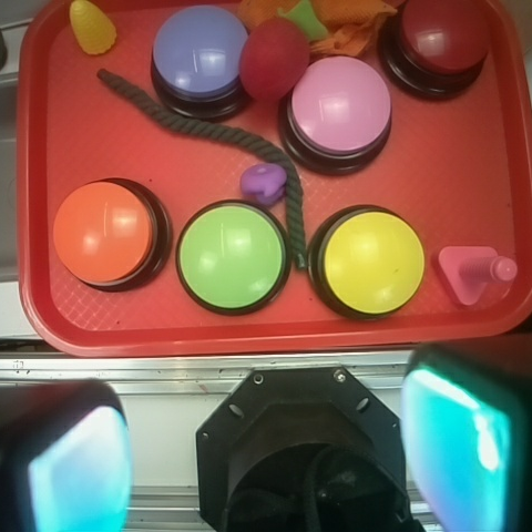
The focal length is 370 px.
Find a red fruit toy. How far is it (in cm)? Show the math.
Location: (274, 58)
Edges: (254, 99), (292, 23)
Size in the image = sqrt((292 - 254)**2 + (99 - 23)**2) = 85 px
Real size ~ 5.4 cm
Depth = focal length * real size / size in the image = 370 * 5.4 / 85 = 23.5 cm
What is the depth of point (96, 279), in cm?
26.3
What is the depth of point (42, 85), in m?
0.286
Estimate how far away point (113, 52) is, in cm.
29.0
